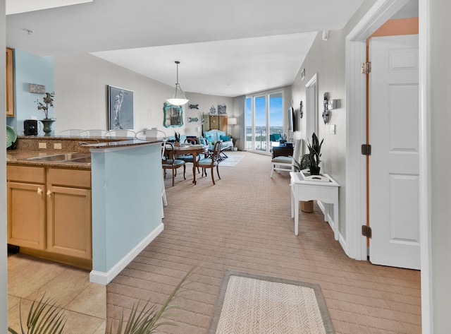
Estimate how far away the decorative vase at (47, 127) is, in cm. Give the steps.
Opposite edges: (47, 118), (47, 136)
Actual span ≈ 23.0 cm
Span in pixels = 136 − 118 = 18 px
Focal length ≈ 240 px
Depth = focal length × actual span ÷ span in pixels = 240 × 23.0 ÷ 18 = 306.7 cm
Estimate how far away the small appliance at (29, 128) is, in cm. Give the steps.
Opposite edges: (30, 119), (30, 135)
Actual span ≈ 22.4 cm
Span in pixels = 135 − 119 = 16 px
Depth = focal length × actual span ÷ span in pixels = 240 × 22.4 ÷ 16 = 336.0 cm
